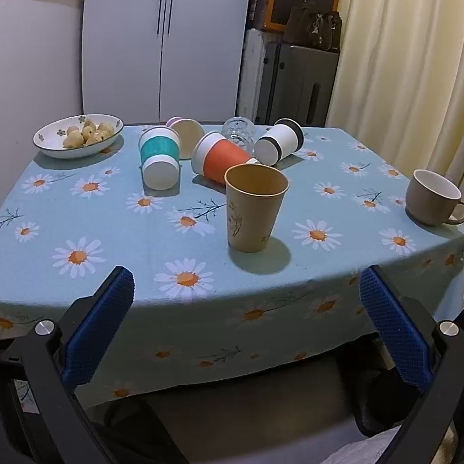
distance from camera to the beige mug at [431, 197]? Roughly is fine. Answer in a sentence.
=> The camera depth at the beige mug at [431, 197] is 39 cm.
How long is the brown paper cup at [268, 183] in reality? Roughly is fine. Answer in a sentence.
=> Based on the photo, the length of the brown paper cup at [268, 183] is estimated at 10 cm.
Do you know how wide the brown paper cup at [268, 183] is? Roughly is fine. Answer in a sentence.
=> Side to side, the width of the brown paper cup at [268, 183] is about 6 cm.
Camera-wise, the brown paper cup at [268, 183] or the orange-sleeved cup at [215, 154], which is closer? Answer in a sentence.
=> Looking at the brown paper cup at [268, 183] and the orange-sleeved cup at [215, 154], the camera sits closer to the brown paper cup.
